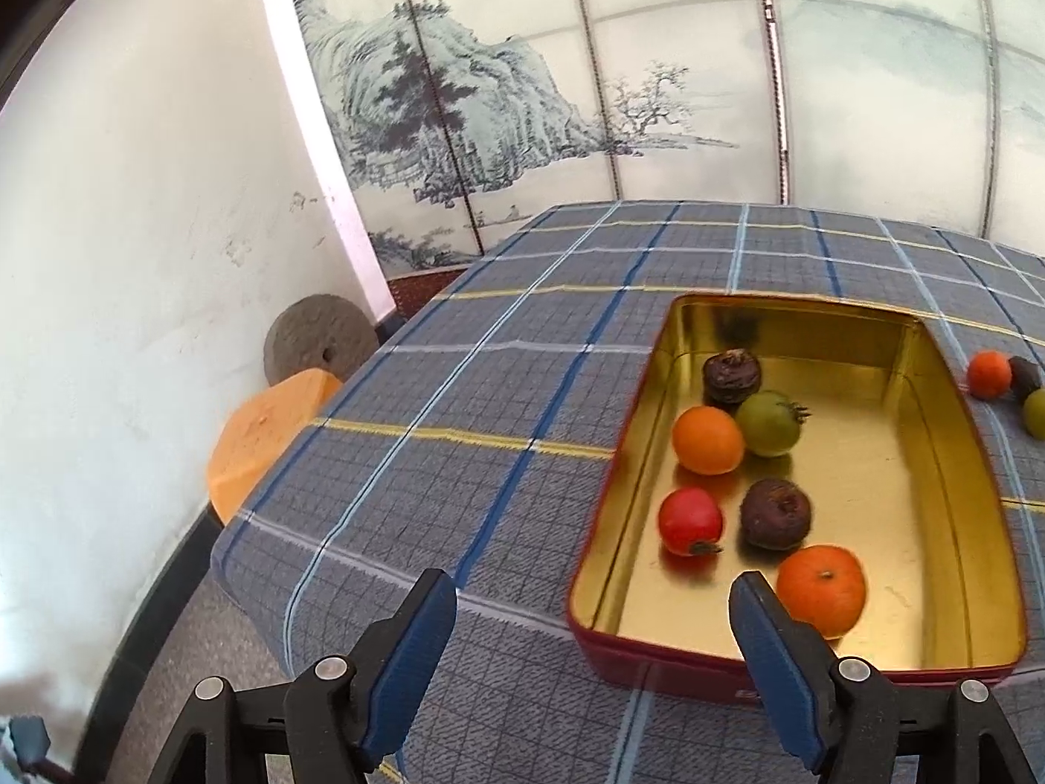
the glossy red tomato at (689, 521) width, estimated:
2.9 cm
greater camera distance (the smooth green tomato at (769, 423), the table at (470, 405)):
the table
the glossy red tomato at (689, 521) depth from viewpoint:
19.0 cm
nearer of the dimpled tangerine and the wrinkled dark purple fruit:
the dimpled tangerine
distance from camera to the tin tray:
19.0 cm
